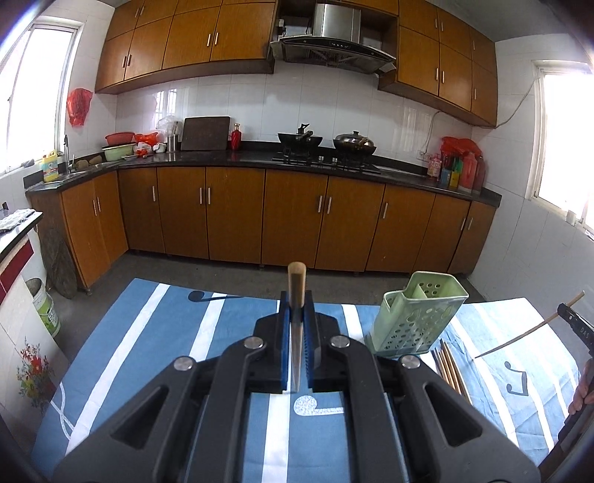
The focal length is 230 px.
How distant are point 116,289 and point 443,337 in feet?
5.616

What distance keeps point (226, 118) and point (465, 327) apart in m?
1.962

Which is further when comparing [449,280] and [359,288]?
[359,288]

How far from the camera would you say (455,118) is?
5.195 feet

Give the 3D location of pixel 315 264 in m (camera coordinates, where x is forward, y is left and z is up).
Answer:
(1.606, -0.136, -0.156)

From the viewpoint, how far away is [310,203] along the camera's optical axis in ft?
4.591

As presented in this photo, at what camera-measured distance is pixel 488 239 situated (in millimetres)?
1504

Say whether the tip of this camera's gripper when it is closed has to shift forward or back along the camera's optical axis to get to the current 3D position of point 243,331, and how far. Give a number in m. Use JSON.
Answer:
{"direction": "forward", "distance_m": 0.233}

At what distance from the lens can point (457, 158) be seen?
5.227 feet

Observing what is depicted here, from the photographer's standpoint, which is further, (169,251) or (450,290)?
(169,251)

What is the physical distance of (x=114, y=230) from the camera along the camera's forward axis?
131.4 cm

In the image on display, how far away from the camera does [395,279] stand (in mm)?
1682

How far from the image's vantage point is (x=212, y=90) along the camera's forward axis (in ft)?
5.009

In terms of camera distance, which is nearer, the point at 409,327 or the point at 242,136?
the point at 409,327

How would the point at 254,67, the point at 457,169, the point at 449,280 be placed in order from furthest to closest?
1. the point at 457,169
2. the point at 254,67
3. the point at 449,280

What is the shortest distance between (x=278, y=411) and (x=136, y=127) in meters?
2.443

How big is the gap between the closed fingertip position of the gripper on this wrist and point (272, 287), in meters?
1.382

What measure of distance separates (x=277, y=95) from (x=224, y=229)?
116.0cm

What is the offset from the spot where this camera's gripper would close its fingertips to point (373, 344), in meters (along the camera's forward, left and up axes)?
(0.207, -0.128, -0.136)

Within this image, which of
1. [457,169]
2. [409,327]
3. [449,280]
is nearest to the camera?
[409,327]

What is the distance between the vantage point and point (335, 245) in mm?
1537

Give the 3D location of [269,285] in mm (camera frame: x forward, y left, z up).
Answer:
(1486, 177, -286)

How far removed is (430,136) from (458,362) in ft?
6.760

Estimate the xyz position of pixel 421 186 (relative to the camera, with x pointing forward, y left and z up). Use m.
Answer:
(1.346, -0.842, 0.377)

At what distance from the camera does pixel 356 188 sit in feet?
4.459

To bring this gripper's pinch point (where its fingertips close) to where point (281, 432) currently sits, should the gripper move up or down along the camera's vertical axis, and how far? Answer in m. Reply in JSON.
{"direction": "down", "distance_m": 0.203}

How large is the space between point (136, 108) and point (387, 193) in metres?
2.367
